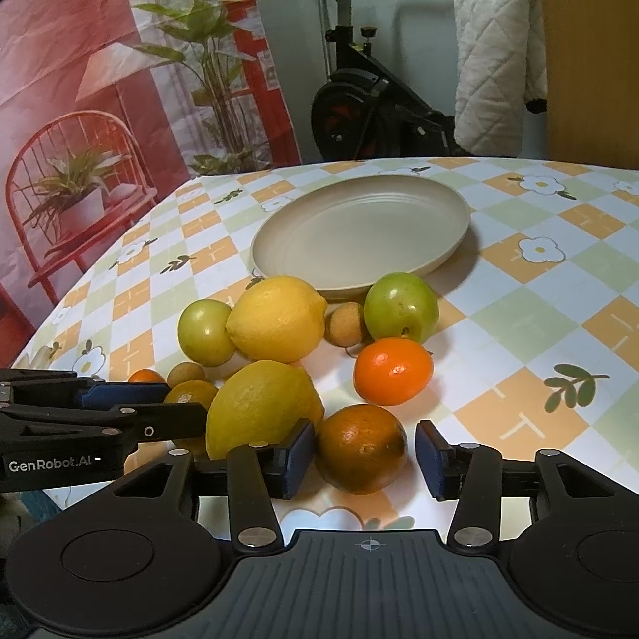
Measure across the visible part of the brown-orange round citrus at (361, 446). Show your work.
Physical span: about 4.0 cm
Edges: (361, 404), (361, 495)
Span in pixels = 495 - 404 = 91 px
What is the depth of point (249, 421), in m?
0.166
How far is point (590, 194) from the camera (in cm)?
33.9
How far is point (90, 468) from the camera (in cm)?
10.2
